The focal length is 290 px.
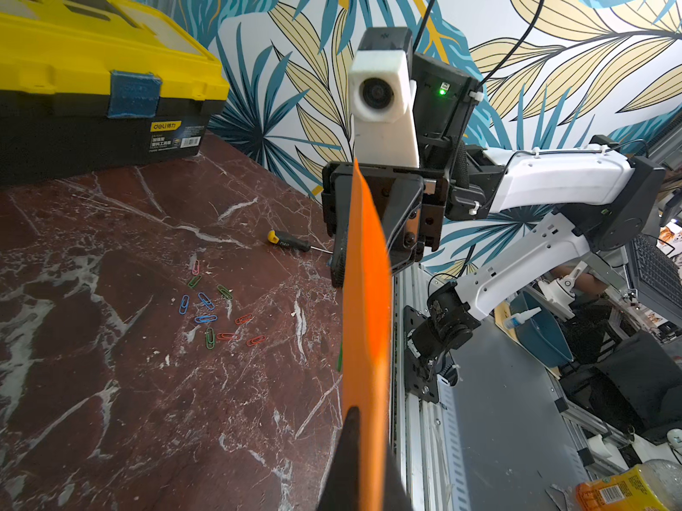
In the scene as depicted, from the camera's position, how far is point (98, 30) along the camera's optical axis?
36.1cm

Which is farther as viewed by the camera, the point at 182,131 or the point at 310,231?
the point at 310,231

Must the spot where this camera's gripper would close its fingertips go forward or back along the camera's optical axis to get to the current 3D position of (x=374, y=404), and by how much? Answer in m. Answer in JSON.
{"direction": "back", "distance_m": 0.034}

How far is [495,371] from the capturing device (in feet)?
2.203

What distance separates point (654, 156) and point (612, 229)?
42.3cm

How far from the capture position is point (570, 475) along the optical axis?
0.562m

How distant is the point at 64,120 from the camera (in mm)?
364

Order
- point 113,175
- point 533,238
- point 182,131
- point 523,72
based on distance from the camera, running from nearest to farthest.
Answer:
point 533,238
point 113,175
point 182,131
point 523,72

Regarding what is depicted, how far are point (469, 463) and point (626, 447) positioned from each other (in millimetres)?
661

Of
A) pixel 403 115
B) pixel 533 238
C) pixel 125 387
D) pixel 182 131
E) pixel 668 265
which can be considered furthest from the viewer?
pixel 668 265

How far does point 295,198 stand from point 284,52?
295mm

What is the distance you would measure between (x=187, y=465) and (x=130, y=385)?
0.095 metres

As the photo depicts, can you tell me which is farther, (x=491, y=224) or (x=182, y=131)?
(x=491, y=224)

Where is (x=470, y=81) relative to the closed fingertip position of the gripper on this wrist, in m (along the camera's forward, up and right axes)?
(0.150, 0.194, 0.108)

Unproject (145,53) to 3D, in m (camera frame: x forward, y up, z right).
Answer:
(0.397, 0.250, -0.256)

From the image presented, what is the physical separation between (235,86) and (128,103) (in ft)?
1.109

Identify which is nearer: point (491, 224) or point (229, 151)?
point (229, 151)

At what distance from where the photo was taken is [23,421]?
25.6 centimetres

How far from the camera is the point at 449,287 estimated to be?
0.499 metres

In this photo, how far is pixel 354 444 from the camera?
0.073 m

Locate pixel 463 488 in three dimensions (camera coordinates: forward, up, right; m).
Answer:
(0.420, -0.329, 0.187)

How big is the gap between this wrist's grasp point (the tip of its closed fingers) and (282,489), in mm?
294

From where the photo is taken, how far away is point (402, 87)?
0.537ft

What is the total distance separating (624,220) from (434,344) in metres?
0.330

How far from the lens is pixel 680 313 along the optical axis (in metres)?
0.638

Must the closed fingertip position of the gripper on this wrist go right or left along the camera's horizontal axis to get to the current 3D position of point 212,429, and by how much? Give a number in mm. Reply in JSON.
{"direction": "left", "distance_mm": 143}

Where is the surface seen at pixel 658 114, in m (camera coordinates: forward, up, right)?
(0.555, 0.281, 0.676)
